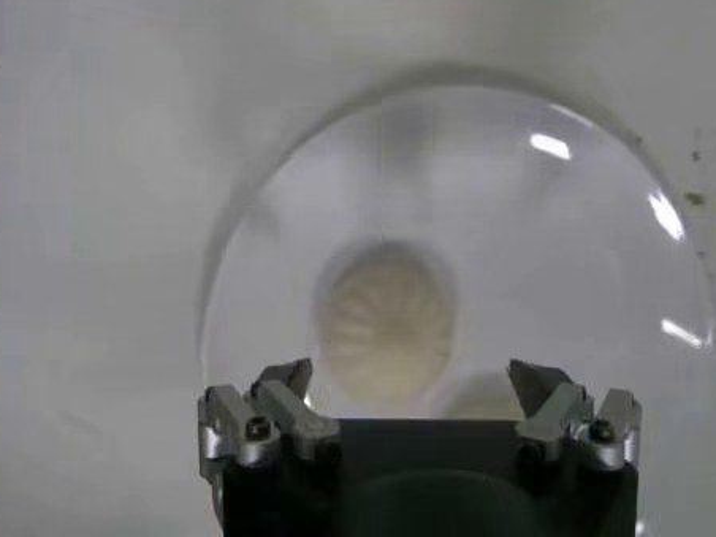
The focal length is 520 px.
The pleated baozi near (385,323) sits 31.8cm from the camera.
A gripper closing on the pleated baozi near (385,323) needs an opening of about 8.1cm.
